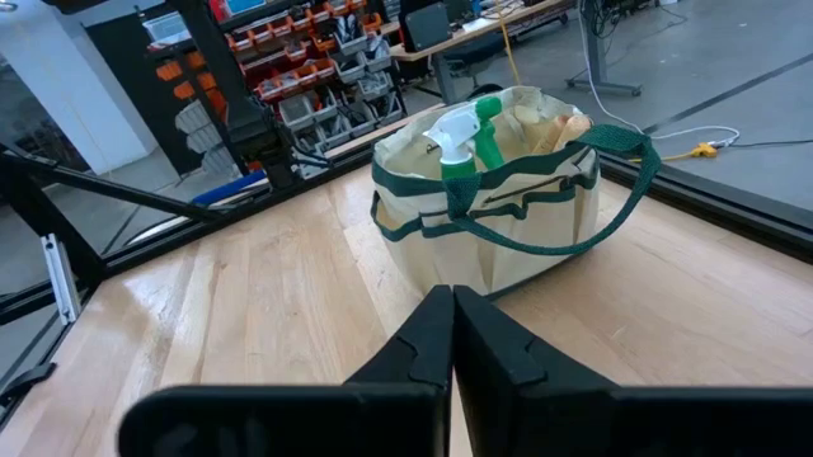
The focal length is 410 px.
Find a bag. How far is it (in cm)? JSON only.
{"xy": [480, 229], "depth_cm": 27.5}
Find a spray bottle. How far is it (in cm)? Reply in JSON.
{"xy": [461, 132], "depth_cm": 32.6}
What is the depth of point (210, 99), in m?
2.45
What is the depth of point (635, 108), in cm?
261.9
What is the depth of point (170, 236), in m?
0.73
